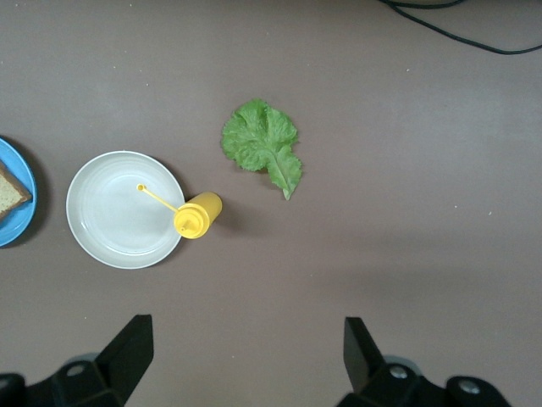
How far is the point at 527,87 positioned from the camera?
1.807ft

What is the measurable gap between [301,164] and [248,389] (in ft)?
1.430

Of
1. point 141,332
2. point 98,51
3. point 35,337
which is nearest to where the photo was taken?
point 141,332

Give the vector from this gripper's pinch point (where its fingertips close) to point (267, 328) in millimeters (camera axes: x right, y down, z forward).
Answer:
(0, 169, 440)

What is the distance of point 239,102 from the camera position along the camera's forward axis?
54.5cm

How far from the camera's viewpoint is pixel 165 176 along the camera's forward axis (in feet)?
1.772

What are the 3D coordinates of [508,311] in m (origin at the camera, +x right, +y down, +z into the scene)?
(0.442, 0.200, 0.609)

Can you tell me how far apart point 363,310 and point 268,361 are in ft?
0.662

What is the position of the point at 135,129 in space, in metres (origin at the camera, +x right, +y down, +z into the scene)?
(-0.230, -0.127, 0.547)

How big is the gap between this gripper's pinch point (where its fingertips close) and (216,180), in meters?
0.421

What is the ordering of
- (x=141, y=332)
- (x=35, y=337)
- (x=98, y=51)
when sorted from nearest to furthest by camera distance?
(x=141, y=332)
(x=98, y=51)
(x=35, y=337)

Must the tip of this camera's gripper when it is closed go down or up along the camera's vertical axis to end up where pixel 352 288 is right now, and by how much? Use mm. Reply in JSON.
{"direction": "down", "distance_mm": 93}

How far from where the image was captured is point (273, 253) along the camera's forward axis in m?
0.584

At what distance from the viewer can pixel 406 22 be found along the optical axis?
531mm

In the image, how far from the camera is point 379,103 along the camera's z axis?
55.0cm

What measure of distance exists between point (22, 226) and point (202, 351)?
0.379m

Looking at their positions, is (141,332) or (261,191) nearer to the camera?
(141,332)

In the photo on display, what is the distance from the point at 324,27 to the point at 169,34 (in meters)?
0.252

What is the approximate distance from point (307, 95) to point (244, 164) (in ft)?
0.514

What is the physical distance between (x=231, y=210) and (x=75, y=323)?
357mm

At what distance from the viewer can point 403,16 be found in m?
0.530

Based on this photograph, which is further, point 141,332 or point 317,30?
point 317,30

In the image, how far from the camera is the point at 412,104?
55.1cm

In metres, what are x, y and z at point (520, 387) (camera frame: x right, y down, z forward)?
(0.480, 0.355, 0.632)

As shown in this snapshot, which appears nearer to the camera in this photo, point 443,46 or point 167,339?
point 443,46

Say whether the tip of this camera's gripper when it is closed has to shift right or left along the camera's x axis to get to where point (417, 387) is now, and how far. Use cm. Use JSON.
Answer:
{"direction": "right", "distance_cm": 5.4}

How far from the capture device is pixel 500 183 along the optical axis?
0.574 m
